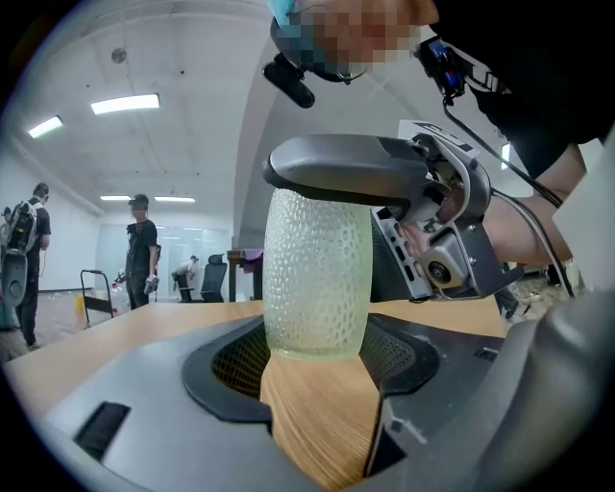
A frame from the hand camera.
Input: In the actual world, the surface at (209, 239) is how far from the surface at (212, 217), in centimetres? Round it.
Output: roughly 95 cm
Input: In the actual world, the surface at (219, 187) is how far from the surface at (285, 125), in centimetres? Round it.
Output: roughly 322 cm
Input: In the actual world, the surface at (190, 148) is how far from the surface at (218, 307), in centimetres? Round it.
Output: roughly 401 cm
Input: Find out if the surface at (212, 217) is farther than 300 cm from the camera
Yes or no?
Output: yes
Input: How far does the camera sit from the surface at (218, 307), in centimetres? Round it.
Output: roughly 51 cm
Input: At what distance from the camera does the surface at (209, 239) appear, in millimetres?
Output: roughly 4414 mm
